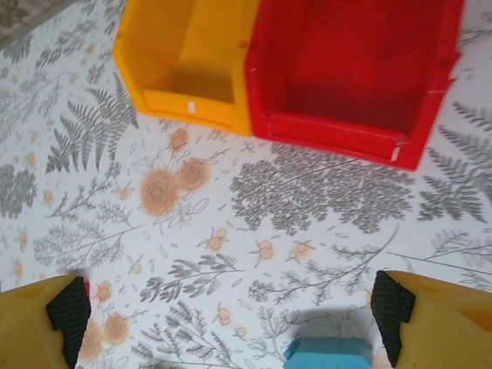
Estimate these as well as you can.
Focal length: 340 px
Q1. If air were blown at the red bin near <354, 37> from the photo's middle outward, which way would the red bin near <354, 37> be pushed, left or right?
a. left
b. right
A1. b

Q2. To put the red bin near <354, 37> at the image centre by turning the camera, should the camera turn left or right?
a. right
b. left
A2. a

Q3. Suppose the blue brick near <324, 353> were carried across to the other side of the gripper. Would the gripper then be to the right of it, as the camera sees it?
a. yes
b. no
A3. a

